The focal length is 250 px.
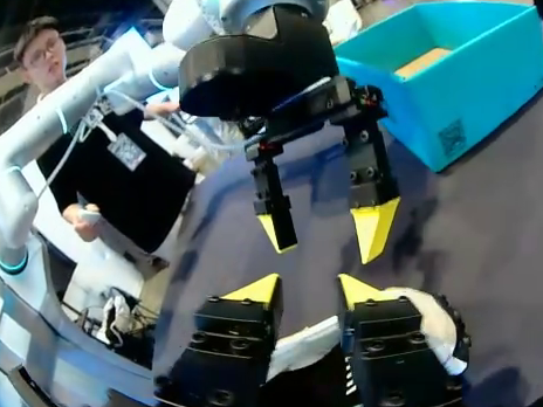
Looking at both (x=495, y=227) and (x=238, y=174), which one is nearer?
(x=495, y=227)

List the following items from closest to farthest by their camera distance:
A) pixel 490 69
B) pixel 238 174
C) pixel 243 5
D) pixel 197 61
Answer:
pixel 197 61, pixel 243 5, pixel 490 69, pixel 238 174

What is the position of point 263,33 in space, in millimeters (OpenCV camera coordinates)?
(-9, -110, 133)

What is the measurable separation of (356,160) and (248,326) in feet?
0.338

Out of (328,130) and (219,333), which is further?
(328,130)

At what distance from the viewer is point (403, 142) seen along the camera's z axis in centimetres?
33.4

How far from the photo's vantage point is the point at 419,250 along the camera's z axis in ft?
0.756

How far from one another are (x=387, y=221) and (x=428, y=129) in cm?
17.4

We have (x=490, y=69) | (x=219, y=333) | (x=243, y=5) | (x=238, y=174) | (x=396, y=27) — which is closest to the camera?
(x=219, y=333)

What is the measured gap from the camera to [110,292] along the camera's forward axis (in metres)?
1.722

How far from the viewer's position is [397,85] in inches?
8.49

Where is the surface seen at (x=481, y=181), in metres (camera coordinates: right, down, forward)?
(0.245, -0.021, 0.212)

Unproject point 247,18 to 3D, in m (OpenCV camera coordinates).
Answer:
(-0.024, -0.138, 0.147)

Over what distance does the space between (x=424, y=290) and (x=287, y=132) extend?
0.200 m

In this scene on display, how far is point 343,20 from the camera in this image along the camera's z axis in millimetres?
2084

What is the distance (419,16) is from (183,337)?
895 mm

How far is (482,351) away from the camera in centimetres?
12.2

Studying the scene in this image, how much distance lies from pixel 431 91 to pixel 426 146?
7.5cm

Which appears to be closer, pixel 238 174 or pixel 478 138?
pixel 478 138

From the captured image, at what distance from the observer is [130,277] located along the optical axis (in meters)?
2.761

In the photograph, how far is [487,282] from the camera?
15.4 cm

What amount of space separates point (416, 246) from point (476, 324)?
11.7 centimetres

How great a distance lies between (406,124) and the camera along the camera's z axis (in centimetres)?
27.0
